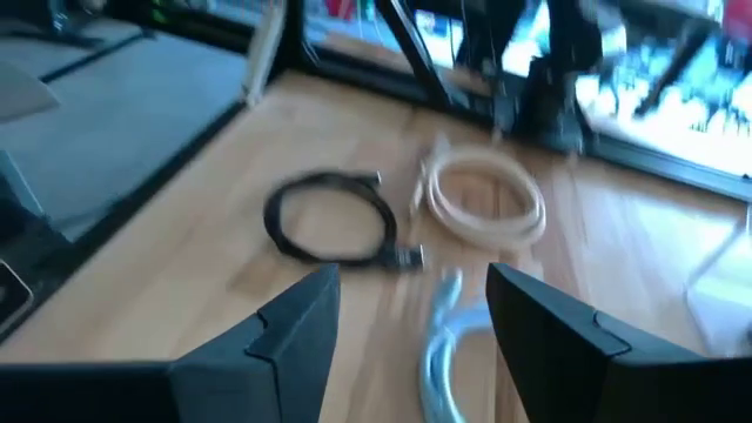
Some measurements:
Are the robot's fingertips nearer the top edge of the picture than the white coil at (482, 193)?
No.
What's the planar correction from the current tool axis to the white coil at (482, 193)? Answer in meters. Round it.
Move 0.10 meters to the right and 0.08 meters down.
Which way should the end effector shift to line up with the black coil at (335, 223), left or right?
I'm going with left.
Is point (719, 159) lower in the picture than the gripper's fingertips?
No.
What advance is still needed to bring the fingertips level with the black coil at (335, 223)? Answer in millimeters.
It's 233 millimeters.
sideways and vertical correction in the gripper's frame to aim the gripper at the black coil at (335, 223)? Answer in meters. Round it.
To line the gripper up with the black coil at (335, 223) in its own frame, it should move 0.06 meters to the left and 0.08 meters down.
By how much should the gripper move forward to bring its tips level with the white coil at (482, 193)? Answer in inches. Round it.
Something like 12 inches.
